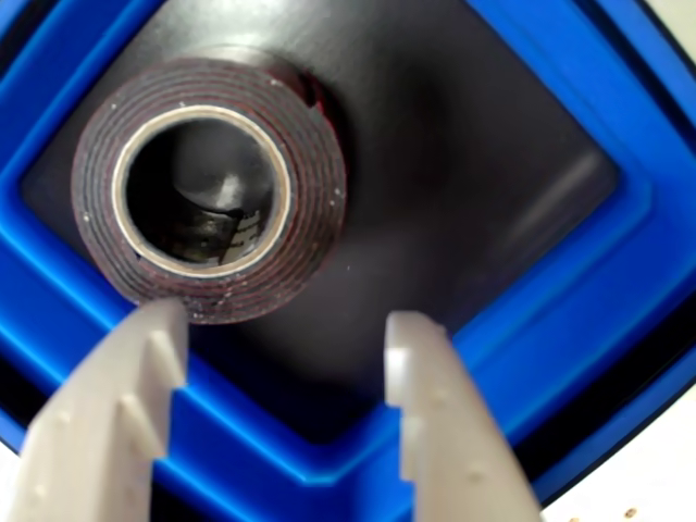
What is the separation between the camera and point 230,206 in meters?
0.145

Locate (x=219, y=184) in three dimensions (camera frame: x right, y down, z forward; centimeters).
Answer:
(-6.4, -4.1, 14.2)

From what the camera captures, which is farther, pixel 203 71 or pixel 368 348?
pixel 368 348

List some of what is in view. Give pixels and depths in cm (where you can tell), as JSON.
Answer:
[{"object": "blue box", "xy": [567, 314]}, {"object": "red roll", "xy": [311, 185], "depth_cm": 11.3}]

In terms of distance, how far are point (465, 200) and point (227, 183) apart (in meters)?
0.127

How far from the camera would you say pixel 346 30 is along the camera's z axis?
129mm

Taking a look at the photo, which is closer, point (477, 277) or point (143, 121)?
point (143, 121)

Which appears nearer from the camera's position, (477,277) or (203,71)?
(203,71)

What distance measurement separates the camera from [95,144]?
4.33 inches

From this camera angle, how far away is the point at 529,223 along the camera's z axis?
14.3 centimetres

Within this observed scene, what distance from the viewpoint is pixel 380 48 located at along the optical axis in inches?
5.12

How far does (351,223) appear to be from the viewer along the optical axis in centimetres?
14.7

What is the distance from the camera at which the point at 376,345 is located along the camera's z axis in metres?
0.159

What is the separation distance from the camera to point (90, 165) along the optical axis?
0.112 meters

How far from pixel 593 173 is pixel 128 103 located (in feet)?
0.715

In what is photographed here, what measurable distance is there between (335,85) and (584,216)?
0.146m

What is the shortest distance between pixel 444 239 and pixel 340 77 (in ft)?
0.325

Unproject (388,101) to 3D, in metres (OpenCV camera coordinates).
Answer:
(0.024, -0.080, 0.135)
